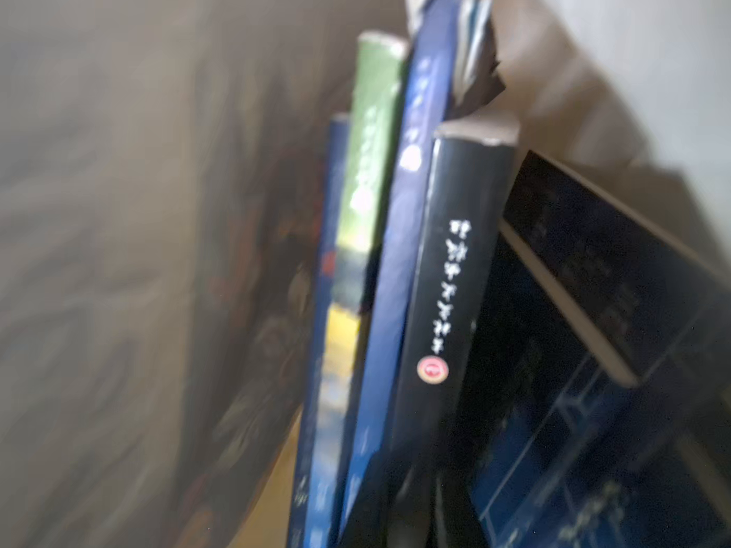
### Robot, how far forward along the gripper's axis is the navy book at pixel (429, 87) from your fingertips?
0.8 cm

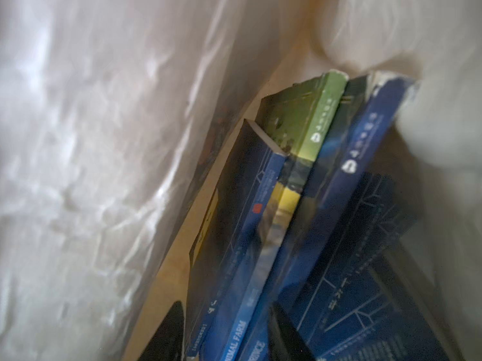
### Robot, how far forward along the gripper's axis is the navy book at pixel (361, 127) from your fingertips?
1.8 cm

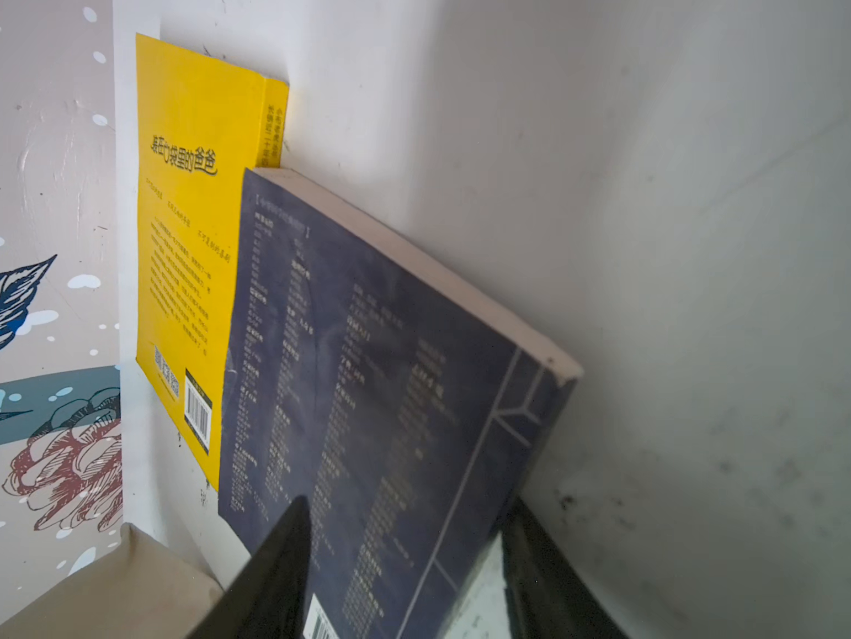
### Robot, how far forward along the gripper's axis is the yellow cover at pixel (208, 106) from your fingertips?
12.2 cm

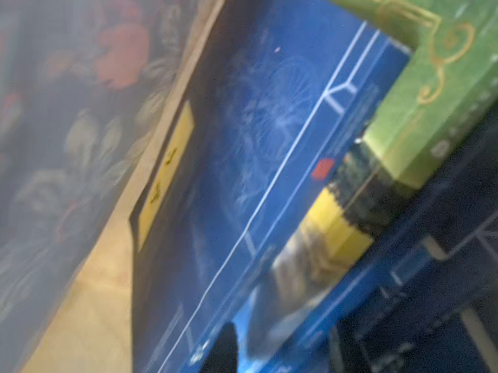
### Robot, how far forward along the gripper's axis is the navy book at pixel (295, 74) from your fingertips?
4.4 cm

